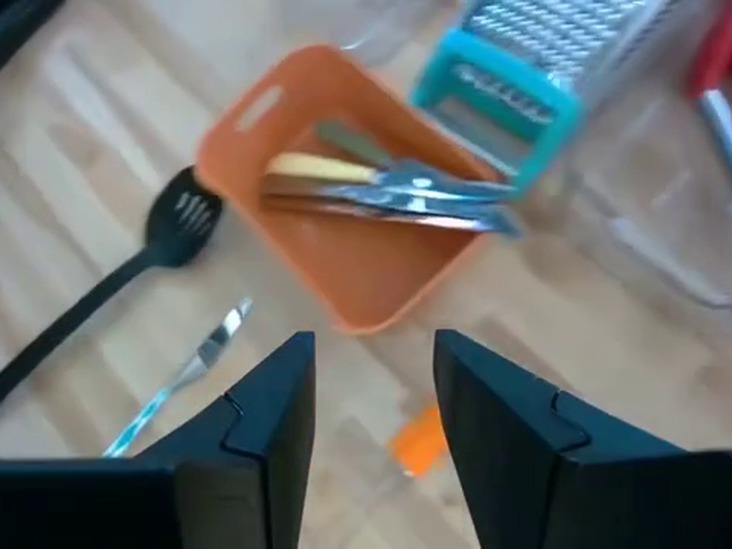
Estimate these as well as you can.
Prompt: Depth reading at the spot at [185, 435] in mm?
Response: 61 millimeters

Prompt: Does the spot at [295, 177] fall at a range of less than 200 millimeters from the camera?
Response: no

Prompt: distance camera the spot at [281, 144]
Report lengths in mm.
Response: 430 millimeters

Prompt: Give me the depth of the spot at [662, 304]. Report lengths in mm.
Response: 367 millimeters

